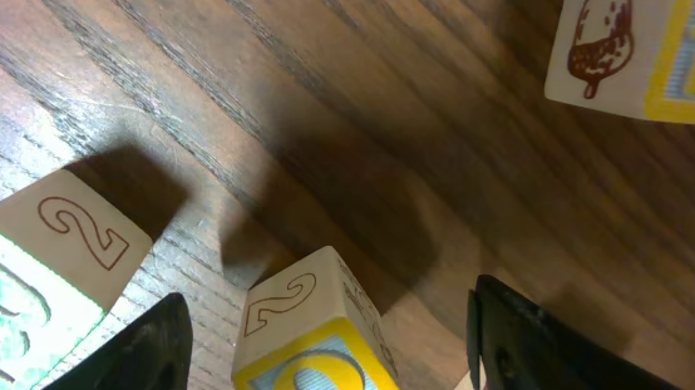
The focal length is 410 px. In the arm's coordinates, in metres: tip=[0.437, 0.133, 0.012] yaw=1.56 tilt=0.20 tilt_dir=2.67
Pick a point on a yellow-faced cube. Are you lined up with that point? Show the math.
Yellow-faced cube: pixel (313, 351)
Where the gripper would land: (317, 319)
Error right in the image ≈ -0.002 m
Error up in the image ≈ 0.001 m
Image right, in the arm's axes = (cos(yaw), sin(yaw)) = (cos(1.56), sin(1.56)) = (0.011, 1.000)
Image up, in the arm's axes = (-sin(yaw), cos(yaw)) = (-1.000, 0.011)
Move = error right × image right + error up × image up = -0.002 × (0.011, 1.000) + 0.001 × (-1.000, 0.011) = (-0.001, -0.002) m
Target = tip + move = (0.437, 0.133) + (-0.001, -0.002) = (0.436, 0.131) m
Length of the move = √((-0.001)² + (-0.002)²) = 0.002 m
Lined up (within 0.02 m)? 0.002 < 0.02, so yes
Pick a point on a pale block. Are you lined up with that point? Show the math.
Pale block: pixel (636, 67)
Where the gripper would land: (317, 319)
Error right in the image ≈ 0.058 m
Error up in the image ≈ 0.058 m
Image right, in the arm's axes = (cos(yaw), sin(yaw)) = (cos(1.56), sin(1.56)) = (0.011, 1.000)
Image up, in the arm's axes = (-sin(yaw), cos(yaw)) = (-1.000, 0.011)
Move = error right × image right + error up × image up = 0.058 × (0.011, 1.000) + 0.058 × (-1.000, 0.011) = (-0.057, 0.059) m
Target = tip + move = (0.437, 0.133) + (-0.057, 0.059) = (0.380, 0.192) m
Length of the move = √((-0.057)² + 0.059²) = 0.082 m
Lined up (within 0.02 m)? 0.082 ≥ 0.02, so no
